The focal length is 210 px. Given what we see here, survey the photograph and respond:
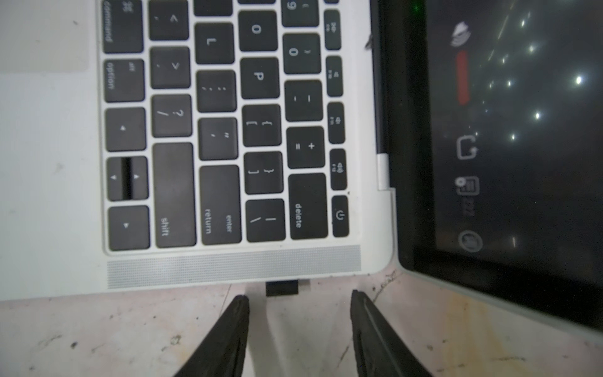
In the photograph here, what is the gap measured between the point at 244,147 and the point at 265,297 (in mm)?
66

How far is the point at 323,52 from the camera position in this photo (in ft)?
0.30

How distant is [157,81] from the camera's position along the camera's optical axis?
0.289ft

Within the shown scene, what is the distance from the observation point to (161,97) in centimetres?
8.8

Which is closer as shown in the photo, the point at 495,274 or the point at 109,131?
the point at 495,274

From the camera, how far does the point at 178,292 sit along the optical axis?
0.319 ft

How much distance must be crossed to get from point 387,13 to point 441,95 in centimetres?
4.6

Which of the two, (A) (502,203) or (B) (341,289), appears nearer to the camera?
(A) (502,203)

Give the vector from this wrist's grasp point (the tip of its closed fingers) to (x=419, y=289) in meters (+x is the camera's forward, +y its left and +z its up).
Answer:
(0.009, -0.059, 0.002)

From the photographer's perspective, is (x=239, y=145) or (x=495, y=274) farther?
(x=239, y=145)

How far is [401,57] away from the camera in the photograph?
0.292 ft

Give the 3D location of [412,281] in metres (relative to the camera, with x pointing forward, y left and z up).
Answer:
(0.104, -0.056, -0.045)

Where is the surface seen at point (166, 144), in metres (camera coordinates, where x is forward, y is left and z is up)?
(0.088, 0.055, 0.016)

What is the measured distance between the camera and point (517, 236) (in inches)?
2.39

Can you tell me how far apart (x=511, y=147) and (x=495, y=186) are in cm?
1.1

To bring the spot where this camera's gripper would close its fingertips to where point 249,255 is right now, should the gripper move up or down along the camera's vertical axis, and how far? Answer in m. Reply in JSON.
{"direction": "up", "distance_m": 0.022}

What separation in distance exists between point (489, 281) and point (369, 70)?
8.5 centimetres

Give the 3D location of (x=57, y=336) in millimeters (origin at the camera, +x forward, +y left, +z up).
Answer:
(93, 107, -63)

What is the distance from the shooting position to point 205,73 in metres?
0.09

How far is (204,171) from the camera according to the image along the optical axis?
0.293 ft

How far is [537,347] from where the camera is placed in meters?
0.11

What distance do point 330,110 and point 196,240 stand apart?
0.08 meters

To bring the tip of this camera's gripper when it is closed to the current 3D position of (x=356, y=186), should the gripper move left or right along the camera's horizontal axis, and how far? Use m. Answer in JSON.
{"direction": "right", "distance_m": 0.025}

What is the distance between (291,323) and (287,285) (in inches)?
0.89

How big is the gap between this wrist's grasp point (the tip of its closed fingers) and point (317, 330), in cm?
1.8
